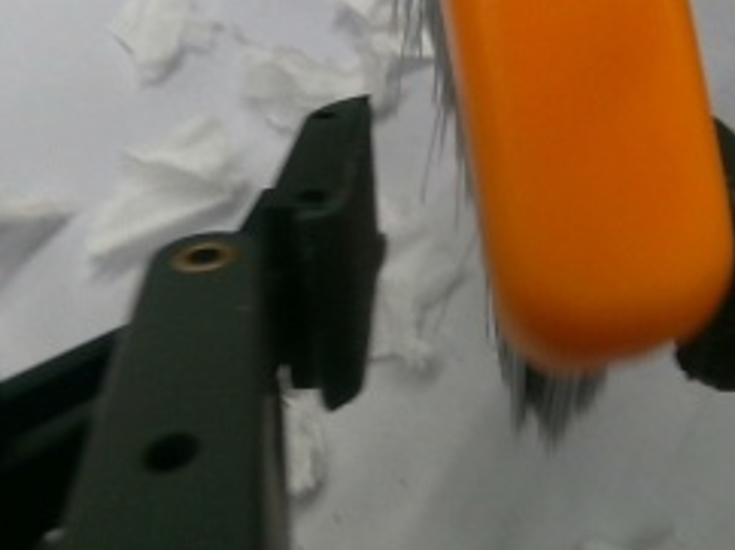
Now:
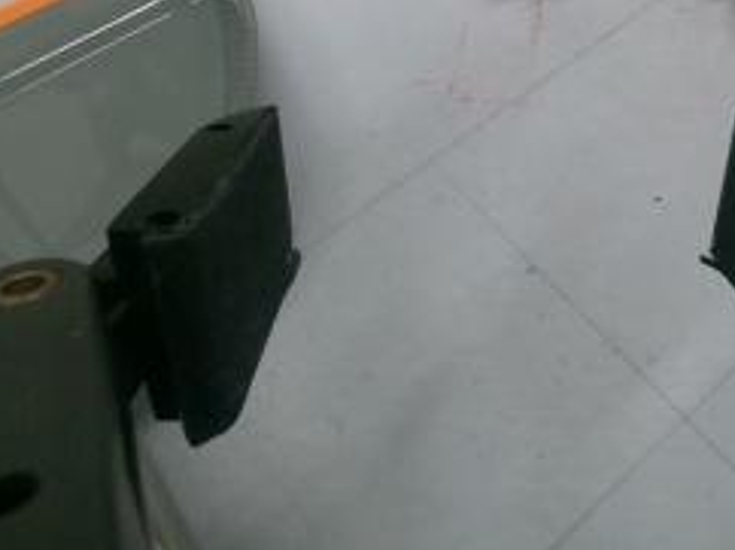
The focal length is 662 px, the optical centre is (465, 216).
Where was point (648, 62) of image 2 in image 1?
out of view
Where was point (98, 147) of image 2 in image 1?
out of view
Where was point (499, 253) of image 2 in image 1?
out of view
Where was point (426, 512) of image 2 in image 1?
out of view
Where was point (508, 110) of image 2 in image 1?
out of view
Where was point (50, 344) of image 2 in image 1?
on the gripper
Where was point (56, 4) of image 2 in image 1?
out of view
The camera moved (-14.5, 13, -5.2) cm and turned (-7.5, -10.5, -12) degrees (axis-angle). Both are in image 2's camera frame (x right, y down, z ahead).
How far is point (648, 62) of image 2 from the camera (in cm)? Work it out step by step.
Match in image 1: out of view, so can't triangulate
Depth ≈ 19.9 cm
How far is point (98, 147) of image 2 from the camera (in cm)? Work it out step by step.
Match in image 1: out of view, so can't triangulate
Depth ≈ 19.3 cm
